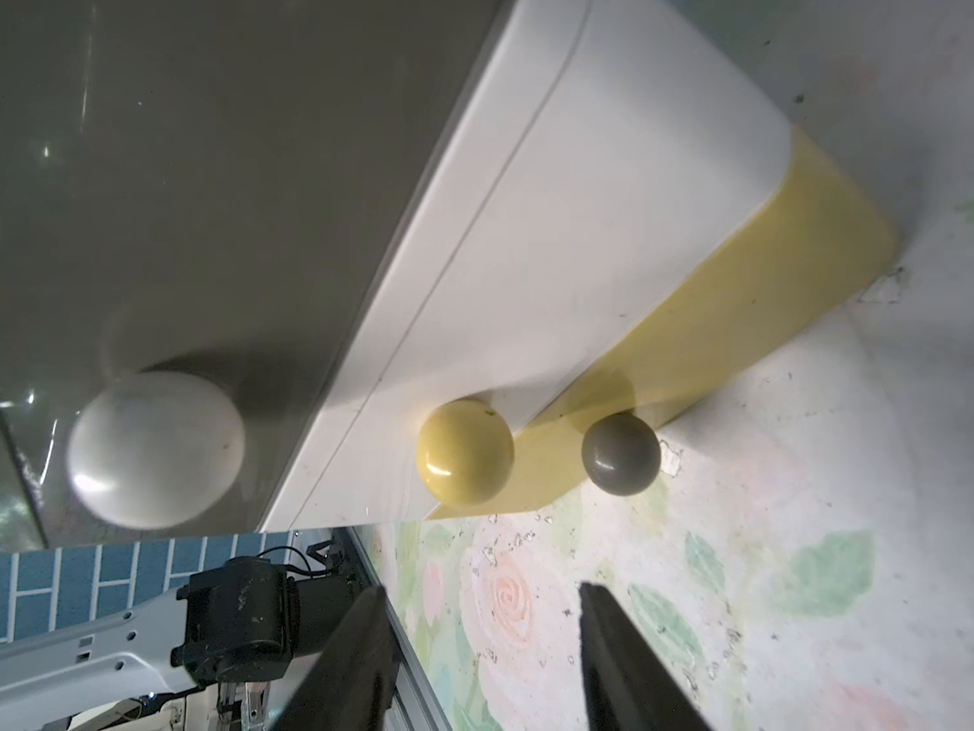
| required jaw opening for the grey knob at pixel 619,454 (mm) | 28 |
| the yellow knob at pixel 463,452 est. width (mm) | 28 |
| the yellow bottom drawer vs the grey knob at pixel 619,454 closest | yellow bottom drawer |
